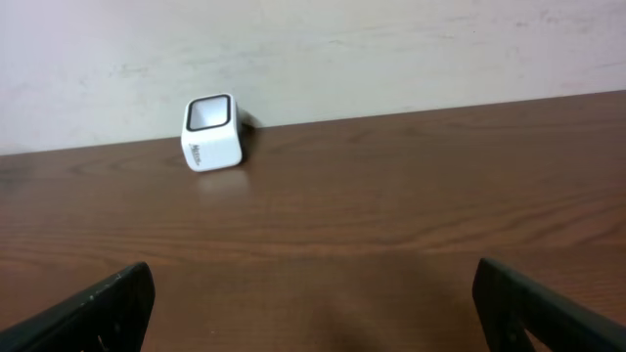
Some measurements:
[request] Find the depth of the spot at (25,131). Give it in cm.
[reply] 67.5 cm
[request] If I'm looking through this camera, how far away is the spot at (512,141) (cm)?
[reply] 44.1 cm
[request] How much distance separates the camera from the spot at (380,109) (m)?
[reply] 0.582 m
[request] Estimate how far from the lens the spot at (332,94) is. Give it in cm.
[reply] 57.6 cm
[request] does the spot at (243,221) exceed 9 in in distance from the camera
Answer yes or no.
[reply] Yes
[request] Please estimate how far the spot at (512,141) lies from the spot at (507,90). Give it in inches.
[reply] 6.2 in
